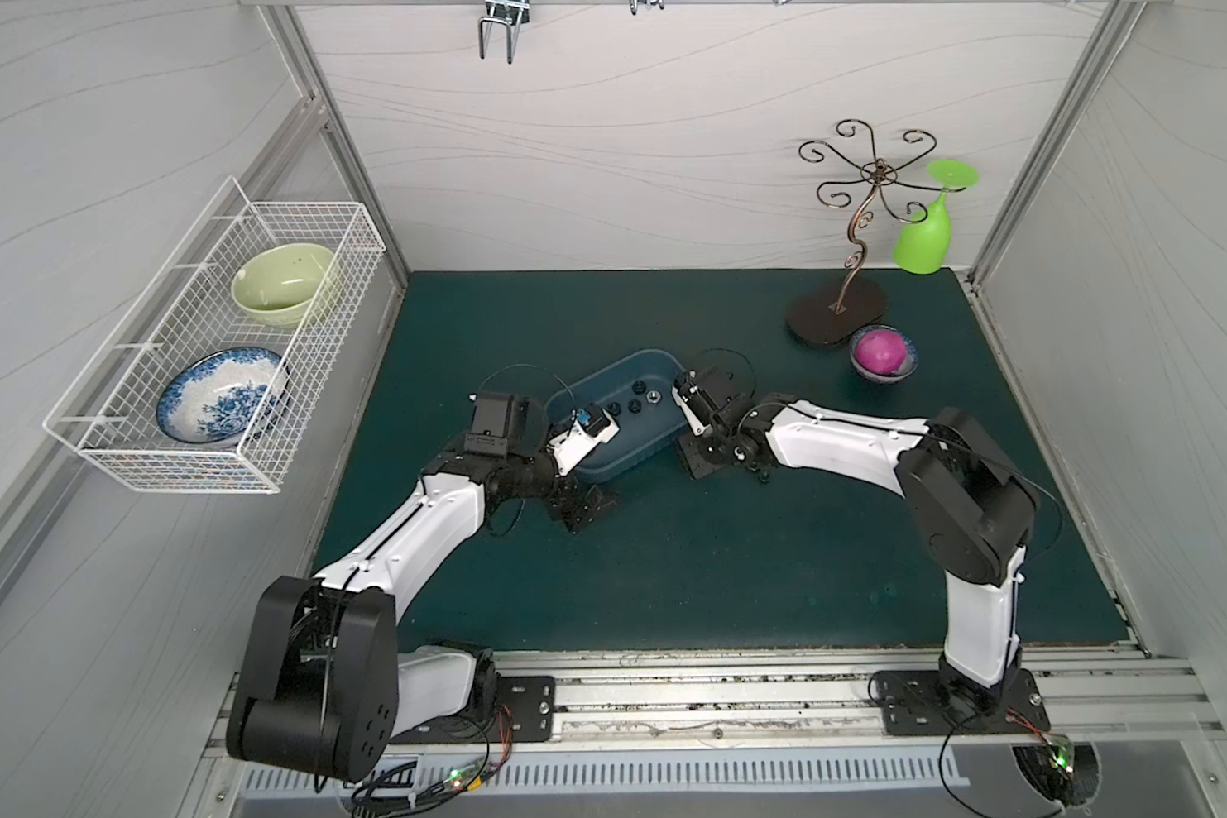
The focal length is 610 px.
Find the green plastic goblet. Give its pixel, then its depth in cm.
(921, 248), 97.3 cm
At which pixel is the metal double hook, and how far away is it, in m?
(505, 2), 0.795 m
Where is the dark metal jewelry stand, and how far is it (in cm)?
(827, 319), 115.9 cm
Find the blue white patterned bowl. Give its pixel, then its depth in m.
(220, 398), 0.654 m
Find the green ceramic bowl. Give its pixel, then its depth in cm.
(277, 285), 72.9 cm
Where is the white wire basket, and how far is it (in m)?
(216, 377), 0.650 m
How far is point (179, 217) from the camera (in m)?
0.687
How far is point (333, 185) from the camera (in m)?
1.022
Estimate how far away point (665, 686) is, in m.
0.775
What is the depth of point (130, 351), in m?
0.608
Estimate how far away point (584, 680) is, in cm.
78.3
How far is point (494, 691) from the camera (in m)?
0.701
